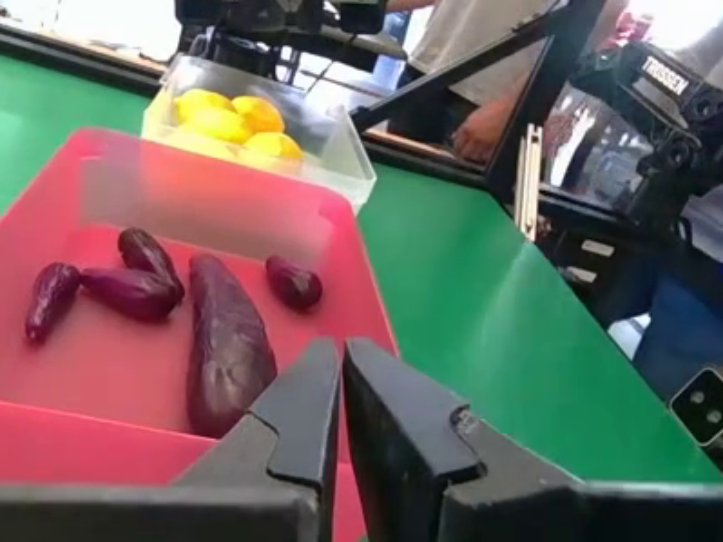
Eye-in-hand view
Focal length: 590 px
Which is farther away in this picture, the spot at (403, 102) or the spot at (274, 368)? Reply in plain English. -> It would be the spot at (403, 102).
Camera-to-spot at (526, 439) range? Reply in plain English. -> It's about 36.2 centimetres away.
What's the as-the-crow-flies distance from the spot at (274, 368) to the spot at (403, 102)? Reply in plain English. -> 54.8 centimetres
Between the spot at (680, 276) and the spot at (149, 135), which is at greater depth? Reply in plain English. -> The spot at (680, 276) lies farther out.
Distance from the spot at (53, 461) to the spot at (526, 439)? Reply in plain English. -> Around 27.1 centimetres.
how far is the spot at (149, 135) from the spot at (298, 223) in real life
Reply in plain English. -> Approximately 12.7 centimetres.
